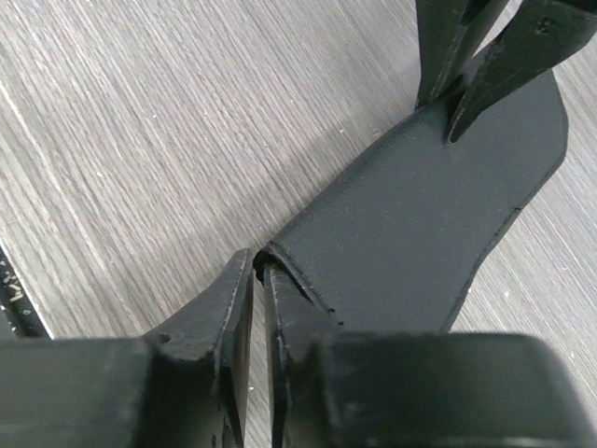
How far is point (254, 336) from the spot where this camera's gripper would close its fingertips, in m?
0.046

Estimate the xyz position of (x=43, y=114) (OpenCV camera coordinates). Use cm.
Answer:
(-11.3, -4.9, 16.9)

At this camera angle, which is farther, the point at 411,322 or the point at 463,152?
the point at 463,152

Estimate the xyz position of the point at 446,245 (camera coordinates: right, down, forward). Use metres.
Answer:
(0.066, 0.010, 0.187)

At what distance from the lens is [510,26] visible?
133 millimetres

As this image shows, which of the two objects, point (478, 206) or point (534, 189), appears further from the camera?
point (534, 189)

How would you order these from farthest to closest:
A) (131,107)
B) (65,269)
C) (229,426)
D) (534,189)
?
(534,189), (131,107), (65,269), (229,426)

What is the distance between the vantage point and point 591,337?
0.865 ft

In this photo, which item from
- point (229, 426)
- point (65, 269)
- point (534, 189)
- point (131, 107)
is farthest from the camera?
point (534, 189)

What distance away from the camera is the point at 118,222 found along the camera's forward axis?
169 millimetres

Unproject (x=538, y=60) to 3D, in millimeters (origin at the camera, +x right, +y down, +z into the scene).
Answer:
(77, -53, 137)

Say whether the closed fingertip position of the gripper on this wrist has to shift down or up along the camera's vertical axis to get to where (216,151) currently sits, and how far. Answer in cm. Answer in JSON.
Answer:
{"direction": "up", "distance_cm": 5.3}

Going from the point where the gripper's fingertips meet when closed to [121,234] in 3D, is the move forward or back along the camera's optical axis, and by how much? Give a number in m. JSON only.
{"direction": "forward", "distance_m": 0.020}

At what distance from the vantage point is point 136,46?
0.640 feet

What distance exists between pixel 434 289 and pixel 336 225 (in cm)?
6.0

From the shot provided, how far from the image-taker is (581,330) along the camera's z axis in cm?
26.2

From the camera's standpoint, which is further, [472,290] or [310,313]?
[472,290]

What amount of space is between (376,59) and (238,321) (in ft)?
0.707

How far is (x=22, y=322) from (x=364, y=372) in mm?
161

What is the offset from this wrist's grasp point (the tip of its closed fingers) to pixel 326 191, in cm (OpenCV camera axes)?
(2.7, -3.0, 1.0)

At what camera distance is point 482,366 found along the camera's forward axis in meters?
0.034

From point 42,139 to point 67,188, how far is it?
2.5 centimetres

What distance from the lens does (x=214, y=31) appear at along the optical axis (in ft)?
0.708

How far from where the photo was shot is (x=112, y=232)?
16.7 centimetres

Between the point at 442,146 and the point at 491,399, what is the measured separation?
0.172 metres

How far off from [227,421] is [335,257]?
0.255 feet

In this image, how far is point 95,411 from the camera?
29 millimetres
